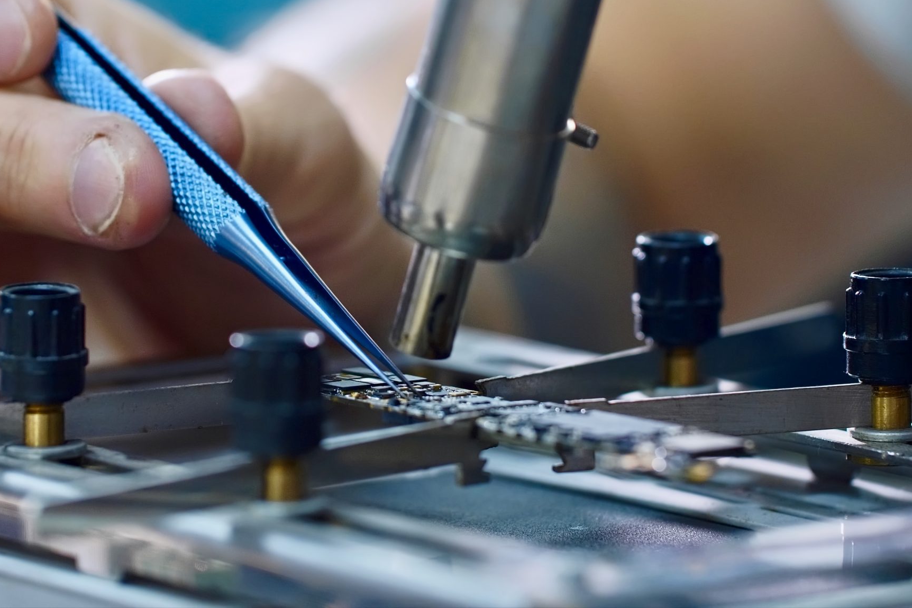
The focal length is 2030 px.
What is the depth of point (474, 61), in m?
0.219
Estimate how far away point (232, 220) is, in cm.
28.0
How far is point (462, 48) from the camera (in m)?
0.220
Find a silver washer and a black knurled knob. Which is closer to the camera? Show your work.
Silver washer: pixel (895, 433), depth: about 25.8 cm
Black knurled knob: pixel (276, 391), depth: about 21.4 cm
Compare the depths: 21.4 < 25.8
Answer: black knurled knob
